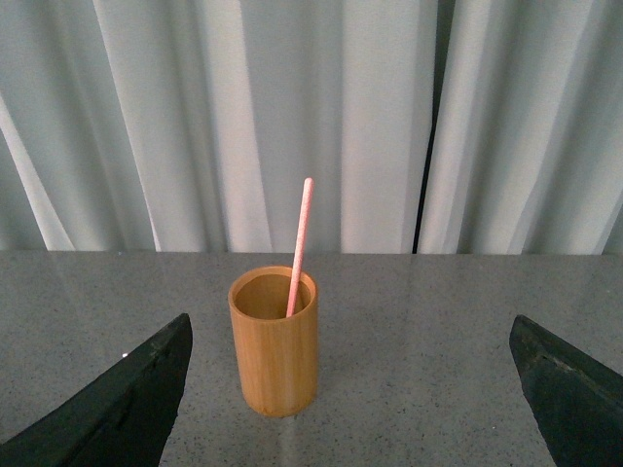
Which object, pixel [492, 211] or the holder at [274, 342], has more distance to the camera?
Pixel [492, 211].
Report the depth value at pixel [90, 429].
2.5 inches.
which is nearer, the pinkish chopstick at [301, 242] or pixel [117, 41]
The pinkish chopstick at [301, 242].
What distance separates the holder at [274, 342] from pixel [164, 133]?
14.7 inches.
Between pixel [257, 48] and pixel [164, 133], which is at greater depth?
Pixel [164, 133].
